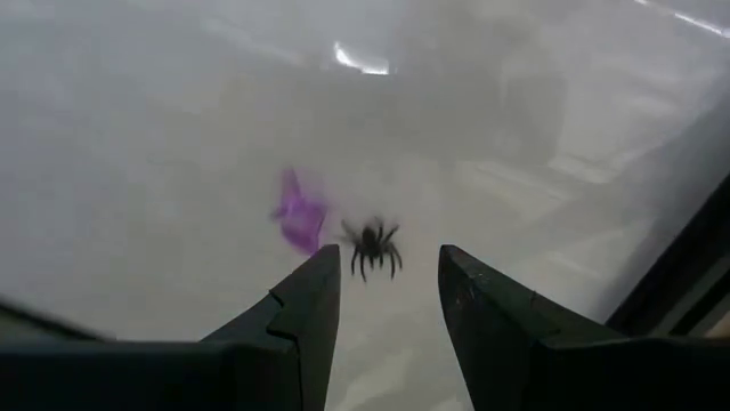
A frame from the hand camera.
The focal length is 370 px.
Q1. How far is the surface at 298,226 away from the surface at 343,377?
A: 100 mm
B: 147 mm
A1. A

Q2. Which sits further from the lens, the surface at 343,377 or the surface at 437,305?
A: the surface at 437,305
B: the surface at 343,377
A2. B

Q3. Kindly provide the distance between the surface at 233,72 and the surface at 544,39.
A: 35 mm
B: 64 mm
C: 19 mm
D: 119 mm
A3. D

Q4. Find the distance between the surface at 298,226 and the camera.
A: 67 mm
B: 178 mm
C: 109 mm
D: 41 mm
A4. B

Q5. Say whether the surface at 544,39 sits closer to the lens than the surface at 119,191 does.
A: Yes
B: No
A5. A

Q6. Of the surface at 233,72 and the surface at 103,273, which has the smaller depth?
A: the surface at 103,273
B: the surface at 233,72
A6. B

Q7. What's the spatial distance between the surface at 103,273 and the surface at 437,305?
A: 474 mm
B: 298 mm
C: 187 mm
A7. C

